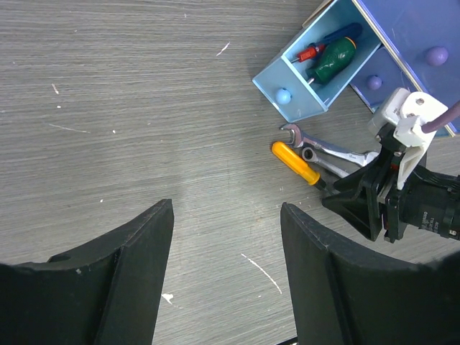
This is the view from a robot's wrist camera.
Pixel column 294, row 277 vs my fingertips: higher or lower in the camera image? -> Lower.
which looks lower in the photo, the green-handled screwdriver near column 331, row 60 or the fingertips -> The fingertips.
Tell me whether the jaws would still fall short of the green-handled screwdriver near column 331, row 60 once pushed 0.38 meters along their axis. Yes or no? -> No.
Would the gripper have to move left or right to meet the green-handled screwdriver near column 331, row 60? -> right
